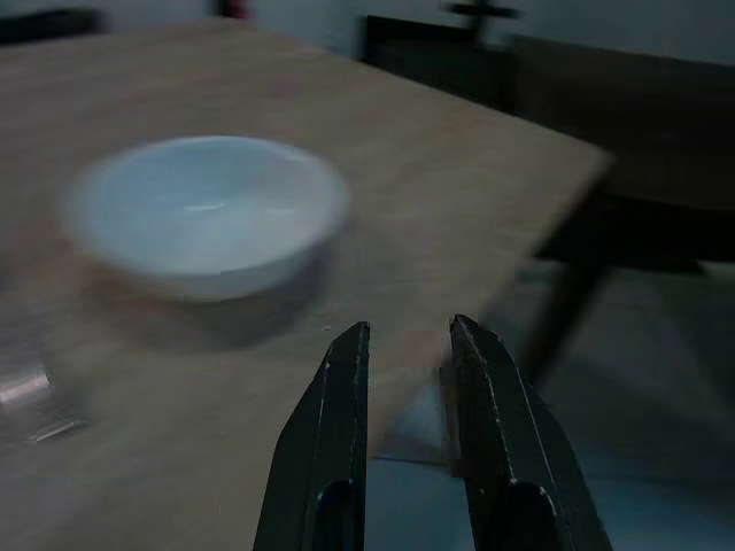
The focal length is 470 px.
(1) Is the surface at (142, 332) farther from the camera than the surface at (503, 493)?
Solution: Yes
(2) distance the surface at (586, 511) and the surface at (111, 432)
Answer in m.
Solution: 0.222 meters
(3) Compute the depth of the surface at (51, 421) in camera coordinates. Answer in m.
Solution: 0.218 meters
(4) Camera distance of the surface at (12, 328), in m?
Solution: 0.256 meters
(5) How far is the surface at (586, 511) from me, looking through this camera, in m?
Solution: 0.061 meters
